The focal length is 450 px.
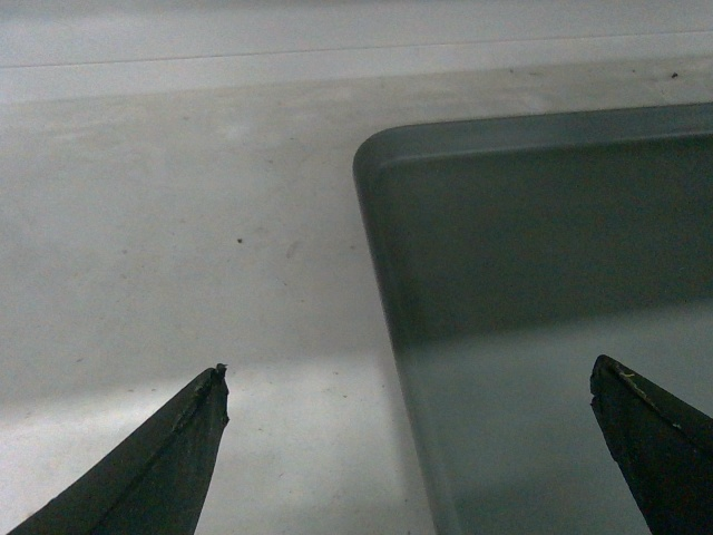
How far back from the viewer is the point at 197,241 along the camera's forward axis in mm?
218

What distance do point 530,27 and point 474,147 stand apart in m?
0.123

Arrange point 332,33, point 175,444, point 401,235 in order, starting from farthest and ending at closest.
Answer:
1. point 332,33
2. point 401,235
3. point 175,444

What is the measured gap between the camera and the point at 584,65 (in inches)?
13.41

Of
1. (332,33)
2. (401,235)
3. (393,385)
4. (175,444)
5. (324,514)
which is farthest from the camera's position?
(332,33)

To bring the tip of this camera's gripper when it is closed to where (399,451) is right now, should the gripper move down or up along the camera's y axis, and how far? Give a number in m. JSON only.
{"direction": "down", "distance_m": 0.039}

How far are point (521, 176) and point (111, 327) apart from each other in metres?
0.217

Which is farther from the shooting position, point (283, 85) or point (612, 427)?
point (283, 85)

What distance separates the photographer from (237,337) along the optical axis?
0.184 m

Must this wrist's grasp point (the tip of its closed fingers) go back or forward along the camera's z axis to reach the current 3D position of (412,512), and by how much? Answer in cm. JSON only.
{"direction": "forward", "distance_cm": 4.2}

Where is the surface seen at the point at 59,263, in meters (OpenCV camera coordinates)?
(-0.141, -0.005, 0.208)

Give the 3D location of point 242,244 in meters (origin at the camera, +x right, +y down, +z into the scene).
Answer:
(-0.059, -0.015, 0.217)

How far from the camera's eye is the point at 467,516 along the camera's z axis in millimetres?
137

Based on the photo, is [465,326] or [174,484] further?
[465,326]

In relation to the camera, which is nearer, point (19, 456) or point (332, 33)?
point (19, 456)

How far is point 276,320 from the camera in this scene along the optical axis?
0.623 ft

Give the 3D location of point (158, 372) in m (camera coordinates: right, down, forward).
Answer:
(-0.080, 0.038, 0.174)

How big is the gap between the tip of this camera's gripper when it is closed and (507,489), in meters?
0.072

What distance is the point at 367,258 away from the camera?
0.700ft

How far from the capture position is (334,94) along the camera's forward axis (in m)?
0.307

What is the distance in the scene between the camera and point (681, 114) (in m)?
0.281

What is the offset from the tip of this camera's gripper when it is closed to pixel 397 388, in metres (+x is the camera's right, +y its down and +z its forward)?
(0.004, 0.020, 0.070)

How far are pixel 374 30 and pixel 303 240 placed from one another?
6.50 inches

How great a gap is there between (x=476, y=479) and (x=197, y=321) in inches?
4.89

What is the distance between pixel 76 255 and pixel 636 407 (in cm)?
22.8

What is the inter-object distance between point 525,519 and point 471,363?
2.16 inches

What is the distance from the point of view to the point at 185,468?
8.1 centimetres
